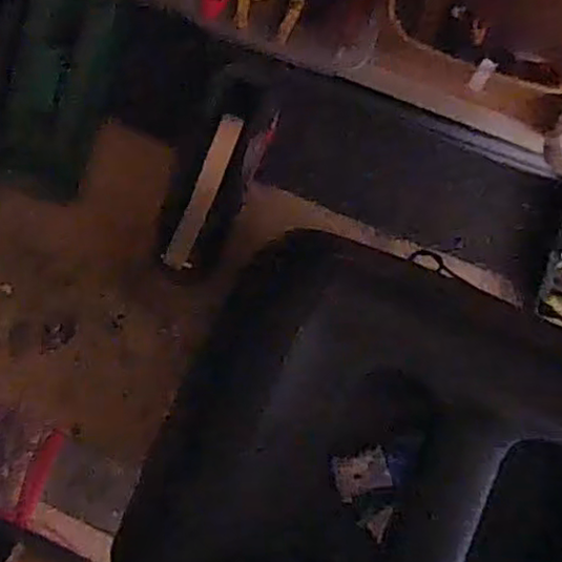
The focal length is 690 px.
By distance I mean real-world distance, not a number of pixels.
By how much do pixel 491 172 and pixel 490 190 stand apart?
0.017m

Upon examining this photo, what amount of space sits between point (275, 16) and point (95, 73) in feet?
0.570

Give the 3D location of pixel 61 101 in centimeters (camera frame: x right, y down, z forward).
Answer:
(-20.0, -16.4, 59.2)

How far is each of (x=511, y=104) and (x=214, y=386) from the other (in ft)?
1.095

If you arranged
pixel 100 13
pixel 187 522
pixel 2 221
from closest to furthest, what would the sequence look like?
1. pixel 187 522
2. pixel 100 13
3. pixel 2 221

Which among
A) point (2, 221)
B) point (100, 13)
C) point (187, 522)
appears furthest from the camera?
point (2, 221)

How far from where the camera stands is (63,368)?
2.244ft

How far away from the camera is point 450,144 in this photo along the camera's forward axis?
0.682 meters

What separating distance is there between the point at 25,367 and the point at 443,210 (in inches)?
17.18

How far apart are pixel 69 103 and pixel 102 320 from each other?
0.224 m

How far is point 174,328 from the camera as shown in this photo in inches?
27.09

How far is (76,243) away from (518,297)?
423mm

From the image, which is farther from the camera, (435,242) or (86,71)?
(435,242)

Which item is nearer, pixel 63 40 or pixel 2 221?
pixel 63 40

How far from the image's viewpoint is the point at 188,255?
574 mm

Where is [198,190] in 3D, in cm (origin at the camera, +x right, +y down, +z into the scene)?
(-6.9, -7.5, 56.0)

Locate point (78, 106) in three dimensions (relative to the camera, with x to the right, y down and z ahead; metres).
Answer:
(-0.186, -0.160, 0.599)

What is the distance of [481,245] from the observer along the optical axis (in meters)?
0.692

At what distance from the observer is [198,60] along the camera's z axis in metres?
0.573

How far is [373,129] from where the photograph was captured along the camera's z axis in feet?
2.250

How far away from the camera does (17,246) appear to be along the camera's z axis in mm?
661

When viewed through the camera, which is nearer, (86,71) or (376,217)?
(86,71)

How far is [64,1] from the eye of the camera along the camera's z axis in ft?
1.797
